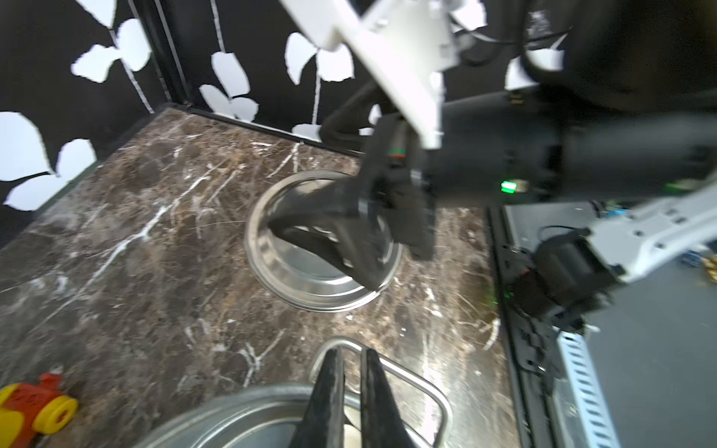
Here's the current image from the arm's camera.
### Depth to the point at (315, 236), please. [millimeters]
159 millimeters

### The point at (133, 270) — depth, in millimeters?
346 millimeters

### Can you tell how far the point at (76, 177) is from the camera, in millimeters?
432 millimeters

### Camera-wise, the point at (432, 31) or the point at (494, 284), which is closer?
The point at (432, 31)

### what is distance of the point at (391, 330) to the camera
[millimeters]
355 millimeters

### How much distance separates the camera from the point at (575, 364), in millimeters?
364 millimeters

### What's the spatial distance between the point at (432, 31) and the point at (76, 177), in millimeters?
606 millimeters

